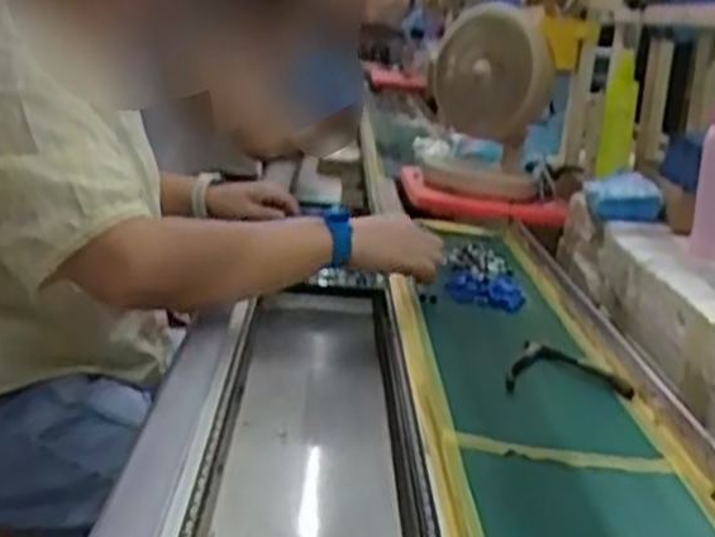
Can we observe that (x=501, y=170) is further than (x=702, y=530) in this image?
Yes

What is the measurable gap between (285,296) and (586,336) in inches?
21.43

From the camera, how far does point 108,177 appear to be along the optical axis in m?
0.911

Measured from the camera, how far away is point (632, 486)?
700 millimetres

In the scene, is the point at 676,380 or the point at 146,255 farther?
the point at 676,380

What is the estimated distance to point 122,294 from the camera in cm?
94.0

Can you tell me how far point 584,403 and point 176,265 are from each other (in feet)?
1.287

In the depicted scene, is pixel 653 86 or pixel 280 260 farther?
pixel 653 86

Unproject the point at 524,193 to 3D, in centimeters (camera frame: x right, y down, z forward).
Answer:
(29.6, -13.3, 177.5)

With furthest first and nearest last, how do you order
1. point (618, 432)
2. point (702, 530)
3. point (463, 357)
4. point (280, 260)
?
point (280, 260), point (463, 357), point (618, 432), point (702, 530)

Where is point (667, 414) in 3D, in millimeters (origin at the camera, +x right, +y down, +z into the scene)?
(255, 120, 824)

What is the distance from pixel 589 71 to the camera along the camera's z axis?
189.1 cm

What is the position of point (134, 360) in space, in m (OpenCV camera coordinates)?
(-0.274, 0.113, 1.237)

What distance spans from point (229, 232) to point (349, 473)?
0.414m

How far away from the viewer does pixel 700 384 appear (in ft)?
3.200

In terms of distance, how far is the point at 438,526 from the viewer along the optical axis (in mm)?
620

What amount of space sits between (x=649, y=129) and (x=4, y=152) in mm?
1300

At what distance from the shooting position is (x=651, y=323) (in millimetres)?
1136

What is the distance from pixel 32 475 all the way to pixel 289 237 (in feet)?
1.313

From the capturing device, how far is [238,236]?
96.2 cm

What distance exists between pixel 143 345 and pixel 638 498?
731 mm

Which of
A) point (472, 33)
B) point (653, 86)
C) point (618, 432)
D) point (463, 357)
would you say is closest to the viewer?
point (618, 432)

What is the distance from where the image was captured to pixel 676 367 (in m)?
1.037
